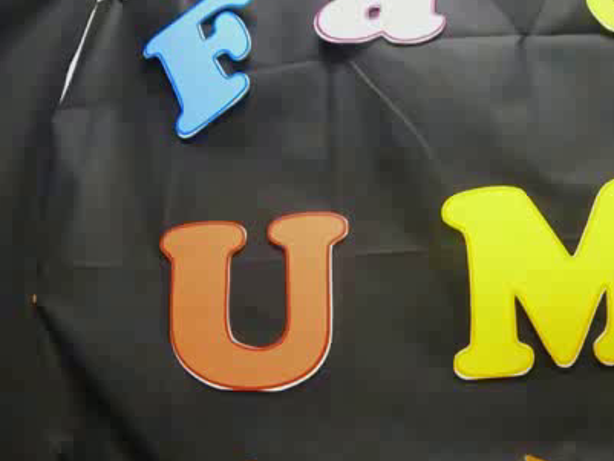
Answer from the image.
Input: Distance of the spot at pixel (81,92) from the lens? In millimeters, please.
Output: About 808 mm from the camera.
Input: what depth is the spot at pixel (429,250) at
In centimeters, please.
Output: Approximately 62.3 cm.
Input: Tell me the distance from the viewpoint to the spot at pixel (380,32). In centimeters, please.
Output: Close to 70.4 cm.
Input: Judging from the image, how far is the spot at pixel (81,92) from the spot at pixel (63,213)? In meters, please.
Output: It's about 0.257 m.
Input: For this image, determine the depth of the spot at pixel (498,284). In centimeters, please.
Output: Around 58.4 cm.
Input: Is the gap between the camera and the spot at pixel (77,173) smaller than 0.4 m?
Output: No
